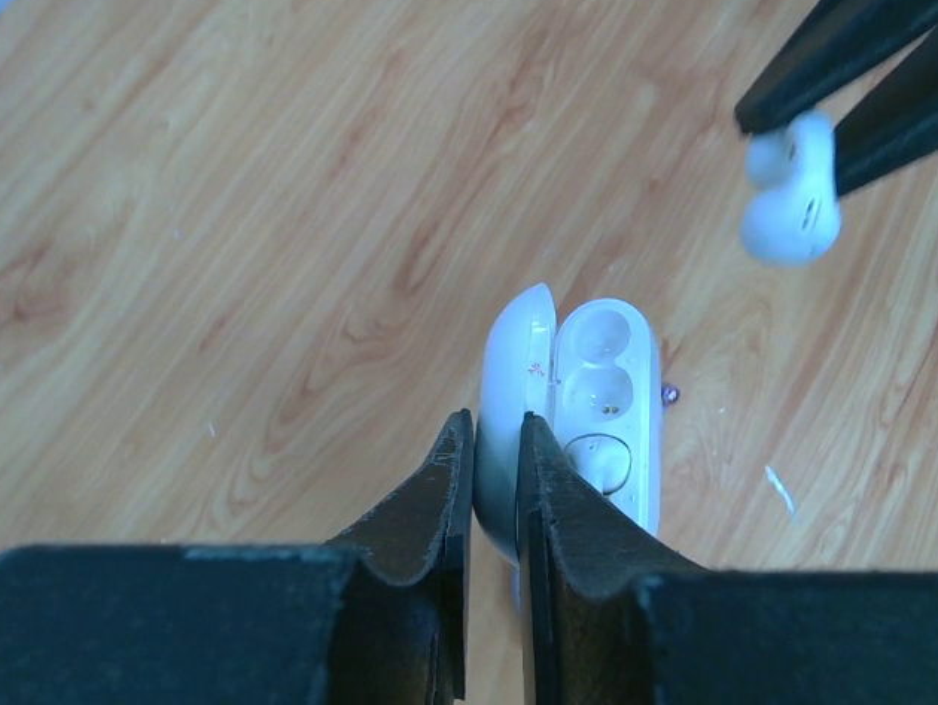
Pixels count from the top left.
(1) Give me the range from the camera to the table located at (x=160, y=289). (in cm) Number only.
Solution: 38.7
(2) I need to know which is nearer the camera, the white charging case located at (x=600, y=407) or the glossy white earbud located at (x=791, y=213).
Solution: glossy white earbud
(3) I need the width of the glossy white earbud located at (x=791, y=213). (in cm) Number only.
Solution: 1.3
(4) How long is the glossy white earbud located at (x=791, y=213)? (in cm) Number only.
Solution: 2.5
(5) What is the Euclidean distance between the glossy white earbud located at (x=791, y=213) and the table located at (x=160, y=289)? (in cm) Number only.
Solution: 38.1
